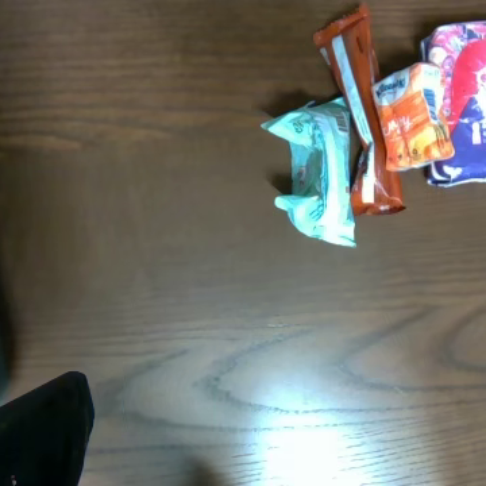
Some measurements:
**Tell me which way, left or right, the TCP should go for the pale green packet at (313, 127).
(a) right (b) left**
a

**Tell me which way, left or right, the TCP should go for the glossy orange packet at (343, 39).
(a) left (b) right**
b

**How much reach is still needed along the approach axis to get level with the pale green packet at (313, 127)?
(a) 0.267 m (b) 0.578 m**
a

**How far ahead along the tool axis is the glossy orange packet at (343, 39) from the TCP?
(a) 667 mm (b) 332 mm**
b

